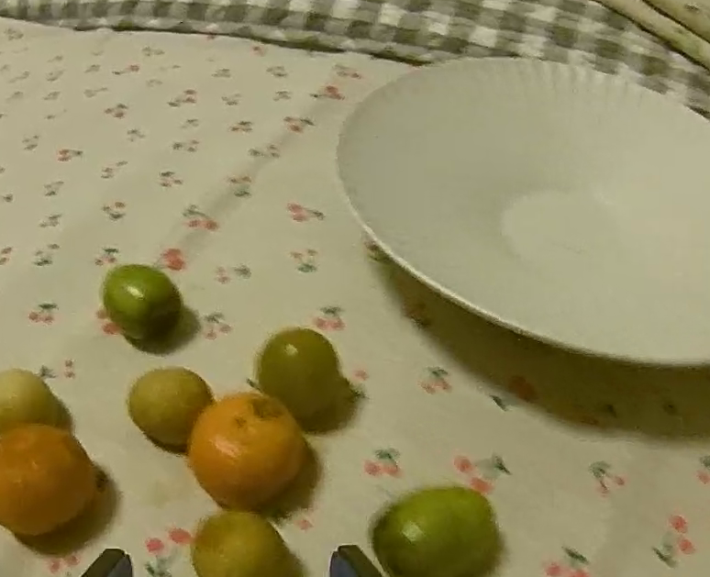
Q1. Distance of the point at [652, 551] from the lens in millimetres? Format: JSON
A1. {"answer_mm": 189}

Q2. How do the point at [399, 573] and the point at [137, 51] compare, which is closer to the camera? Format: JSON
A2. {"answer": "point at [399, 573]"}

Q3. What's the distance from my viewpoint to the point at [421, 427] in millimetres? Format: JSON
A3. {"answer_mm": 222}

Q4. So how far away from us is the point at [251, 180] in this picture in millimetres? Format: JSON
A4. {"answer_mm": 323}

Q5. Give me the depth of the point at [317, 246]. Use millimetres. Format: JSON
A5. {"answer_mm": 288}

